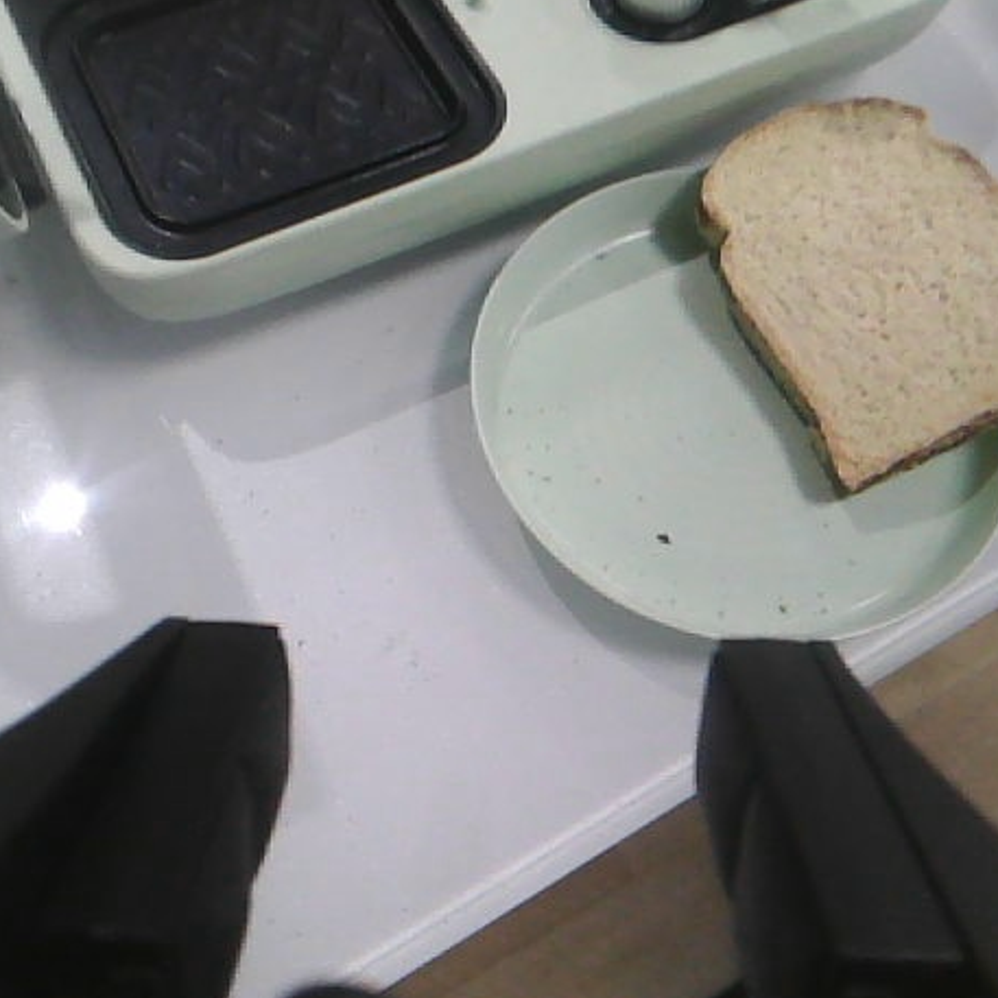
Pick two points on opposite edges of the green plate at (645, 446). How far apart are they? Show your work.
Physical size ≈ 18.0 cm
Opposite edges: (503, 268), (923, 599)
Apparent size = √((923 − 503)² + (599 − 268)²) = 535 px
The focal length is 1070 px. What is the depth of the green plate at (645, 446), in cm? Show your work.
Distance from the camera = focal length × physical size / apparent size = 1070 × 18.0 / 535 = 36.0 cm
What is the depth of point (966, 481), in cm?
37.1
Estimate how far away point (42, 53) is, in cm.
36.6
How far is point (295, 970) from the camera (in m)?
0.296
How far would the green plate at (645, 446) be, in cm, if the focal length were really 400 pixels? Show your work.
Distance from the camera = focal length × physical size / apparent size = 400 × 18.0 / 535 = 13.5 cm
